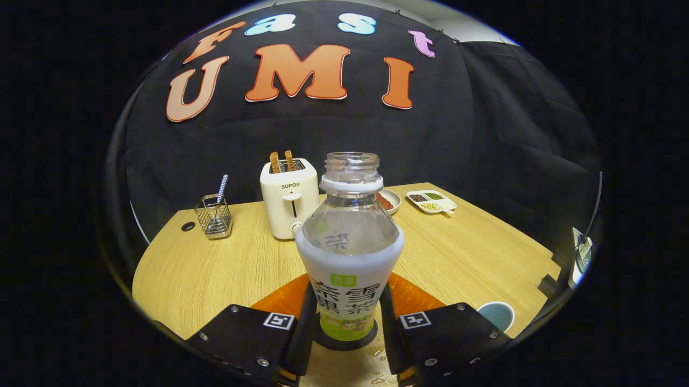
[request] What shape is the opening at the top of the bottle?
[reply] The opening is round.
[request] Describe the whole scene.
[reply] A fisheye view shows a gripper with black and orange parts holding a clear, capless bottle at a light wooden table. Behind it are a white toaster with two slices of bread sticking out, a small wire basket and some dishes. Colorful letters reading "Fast UMI" hang on a dark cloth backdrop.
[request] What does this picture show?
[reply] A gripper holds an open plastic bottle over a wooden table, with a toaster and a few other items behind it.
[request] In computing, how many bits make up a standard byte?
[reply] Eight bits
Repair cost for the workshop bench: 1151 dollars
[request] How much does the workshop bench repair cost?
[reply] 1151 dollars
[request] Is the cream toaster at <289, 200> nearer the camera than the plate at <392, 198>, or is it the reverse?
[reply] the cream toaster
[request] Give me the depth of the wooden table at <215, 269>. Give it in millimetres. Roughly is fine.
[reply] 250 mm
